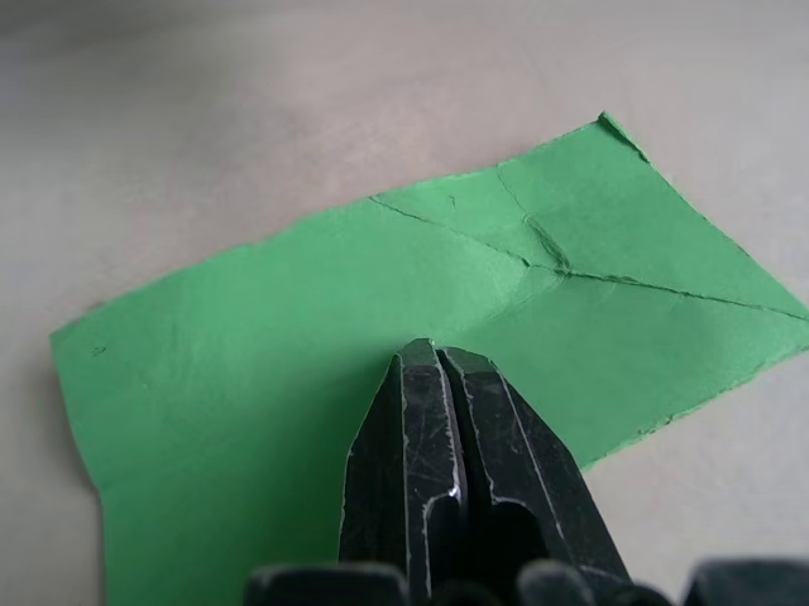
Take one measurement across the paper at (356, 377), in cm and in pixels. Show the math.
Real size ~ 14.8 cm
Edges: (95, 482), (720, 232)
Size in the image = sqrt((720 - 95)**2 + (482 - 232)**2) = 673 px
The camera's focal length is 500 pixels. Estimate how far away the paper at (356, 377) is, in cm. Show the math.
Depth = focal length * real size / size in the image = 500 * 14.8 / 673 = 11.0 cm
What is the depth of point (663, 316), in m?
0.11
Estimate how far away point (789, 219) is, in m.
0.12
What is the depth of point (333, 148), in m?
0.15
